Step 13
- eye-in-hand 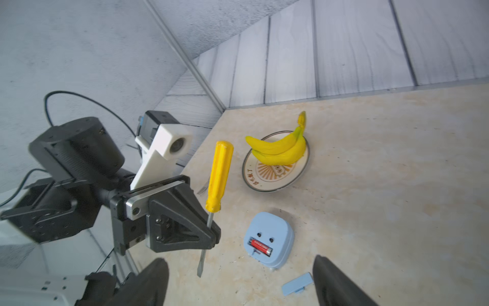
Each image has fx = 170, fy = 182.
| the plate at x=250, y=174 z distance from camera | 19.3in. |
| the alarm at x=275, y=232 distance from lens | 13.3in. |
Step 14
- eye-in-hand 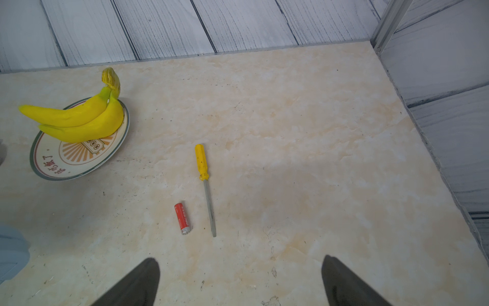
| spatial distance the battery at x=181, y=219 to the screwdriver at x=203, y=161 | 3.8in. |
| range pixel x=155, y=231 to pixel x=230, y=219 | 4.9in. |
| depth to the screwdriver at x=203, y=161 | 12.2in. |
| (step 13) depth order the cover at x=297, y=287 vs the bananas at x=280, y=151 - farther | The bananas. |
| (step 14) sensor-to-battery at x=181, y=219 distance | 10.7in. |
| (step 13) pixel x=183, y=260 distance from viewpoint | 18.3in. |
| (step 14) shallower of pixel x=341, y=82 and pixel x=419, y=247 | Pixel x=419, y=247. |
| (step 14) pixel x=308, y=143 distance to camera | 12.8in. |
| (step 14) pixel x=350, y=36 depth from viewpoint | 18.1in. |
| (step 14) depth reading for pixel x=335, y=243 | 9.9in. |
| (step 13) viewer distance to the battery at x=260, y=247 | 13.2in. |
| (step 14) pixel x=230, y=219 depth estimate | 11.0in. |
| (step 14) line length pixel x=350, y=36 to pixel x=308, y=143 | 13.8in. |
